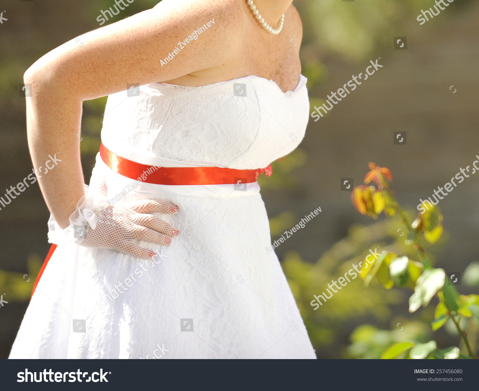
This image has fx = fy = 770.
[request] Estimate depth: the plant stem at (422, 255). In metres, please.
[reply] About 1.460 m.
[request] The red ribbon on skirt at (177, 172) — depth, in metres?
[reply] About 1.188 m.
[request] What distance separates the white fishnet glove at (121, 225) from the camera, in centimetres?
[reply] About 118.6 cm.
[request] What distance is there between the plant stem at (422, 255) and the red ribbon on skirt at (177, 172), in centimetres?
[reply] About 54.2 cm.
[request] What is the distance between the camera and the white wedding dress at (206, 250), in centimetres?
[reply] About 120.5 cm.
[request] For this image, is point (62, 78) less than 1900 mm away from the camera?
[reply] Yes.
